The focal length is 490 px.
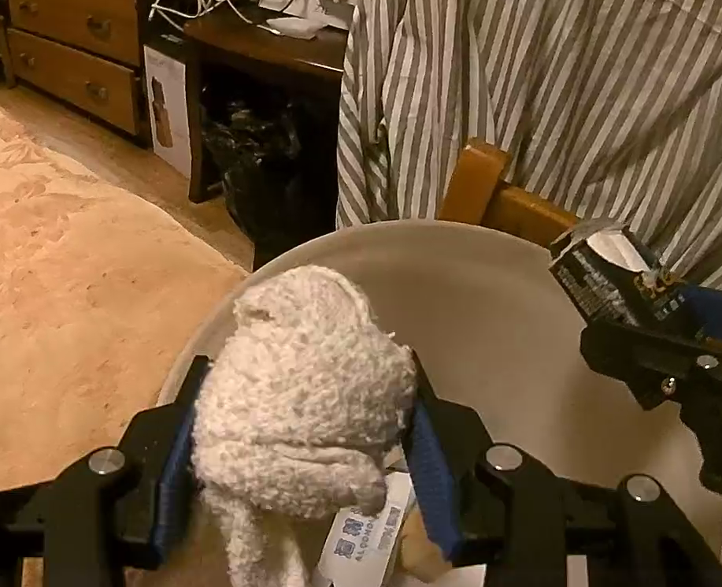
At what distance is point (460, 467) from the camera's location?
0.080m

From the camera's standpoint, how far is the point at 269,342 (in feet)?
0.321

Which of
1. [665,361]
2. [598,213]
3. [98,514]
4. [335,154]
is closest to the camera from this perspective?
[98,514]

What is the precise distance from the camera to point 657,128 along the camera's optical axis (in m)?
0.489

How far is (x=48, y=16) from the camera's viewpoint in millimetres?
1020

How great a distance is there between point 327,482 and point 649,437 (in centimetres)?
20.5

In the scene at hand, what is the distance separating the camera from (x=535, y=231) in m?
0.321

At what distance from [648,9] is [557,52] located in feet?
0.442

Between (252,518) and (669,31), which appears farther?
(669,31)

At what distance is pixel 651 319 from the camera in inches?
5.19

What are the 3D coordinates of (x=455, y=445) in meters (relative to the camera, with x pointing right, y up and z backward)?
(0.018, -0.028, -0.086)

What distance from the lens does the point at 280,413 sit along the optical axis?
0.090 m

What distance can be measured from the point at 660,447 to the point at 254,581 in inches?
8.36

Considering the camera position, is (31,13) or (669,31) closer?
(669,31)

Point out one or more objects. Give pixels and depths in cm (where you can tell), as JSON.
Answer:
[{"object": "pack", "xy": [609, 284], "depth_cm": 15.0}, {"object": "wadded white fuzzy cloth", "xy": [301, 402], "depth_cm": 9.1}, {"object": "open white bin", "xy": [459, 276], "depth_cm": 26.5}, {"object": "cable-strewn desk", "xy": [270, 39]}]

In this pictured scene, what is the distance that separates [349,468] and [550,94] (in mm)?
556

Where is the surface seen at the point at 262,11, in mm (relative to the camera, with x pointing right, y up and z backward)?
(-173, 521, -770)

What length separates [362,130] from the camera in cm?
66.0
